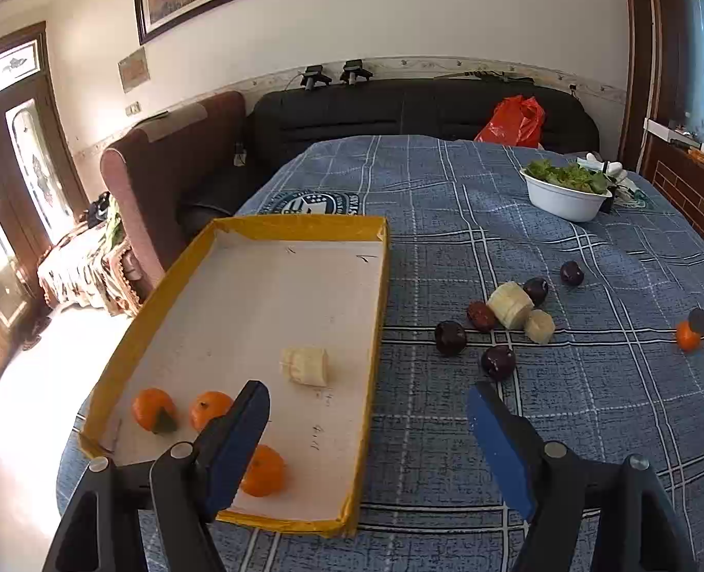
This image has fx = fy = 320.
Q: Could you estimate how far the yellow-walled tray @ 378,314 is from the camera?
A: 24.3 centimetres
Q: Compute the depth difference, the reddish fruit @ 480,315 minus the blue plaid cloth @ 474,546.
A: 13.4 centimetres
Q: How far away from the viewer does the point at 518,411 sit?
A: 20.4 centimetres
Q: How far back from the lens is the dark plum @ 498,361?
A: 22.2 centimetres
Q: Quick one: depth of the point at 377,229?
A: 36.6 centimetres
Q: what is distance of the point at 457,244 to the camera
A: 37.5 centimetres
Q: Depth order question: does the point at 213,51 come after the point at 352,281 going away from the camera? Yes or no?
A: yes
